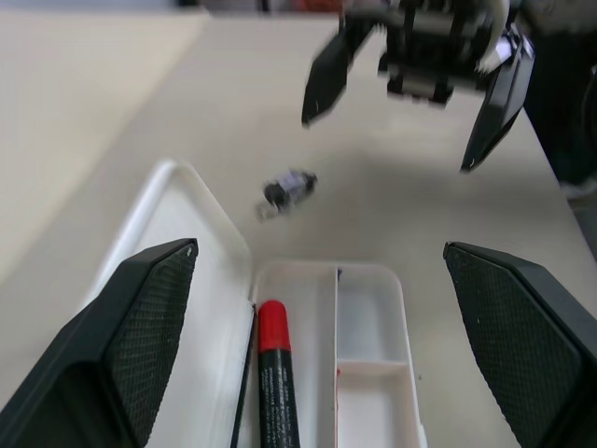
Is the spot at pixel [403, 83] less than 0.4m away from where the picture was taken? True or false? true
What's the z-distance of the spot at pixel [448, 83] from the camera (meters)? 0.200
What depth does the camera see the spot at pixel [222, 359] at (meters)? 0.196
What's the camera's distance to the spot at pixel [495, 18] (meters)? 0.175
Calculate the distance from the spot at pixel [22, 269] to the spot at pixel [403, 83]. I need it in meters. 0.285
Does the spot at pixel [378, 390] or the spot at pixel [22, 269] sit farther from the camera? spot at pixel [22, 269]
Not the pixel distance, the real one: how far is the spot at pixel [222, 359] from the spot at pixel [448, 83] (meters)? 0.194
